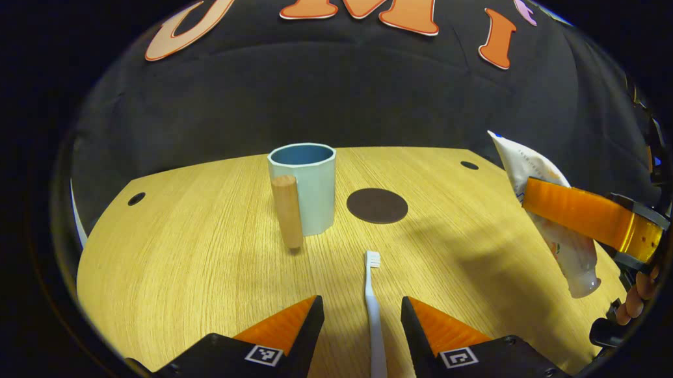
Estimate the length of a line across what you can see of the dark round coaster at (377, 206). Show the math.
Real size ≈ 7.5 cm
Edge pixels: (346, 205), (408, 205)
Size in pixels = 408 − 346 = 62 px
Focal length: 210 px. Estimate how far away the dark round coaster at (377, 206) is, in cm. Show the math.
Depth = focal length × real size / size in pixels = 210 × 7.5 / 62 = 25.4 cm
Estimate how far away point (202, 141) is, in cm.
26.7
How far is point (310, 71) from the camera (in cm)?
25.2
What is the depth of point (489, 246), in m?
0.207
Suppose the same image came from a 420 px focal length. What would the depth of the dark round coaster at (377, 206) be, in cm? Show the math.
Depth = focal length × real size / size in pixels = 420 × 7.5 / 62 = 50.8 cm
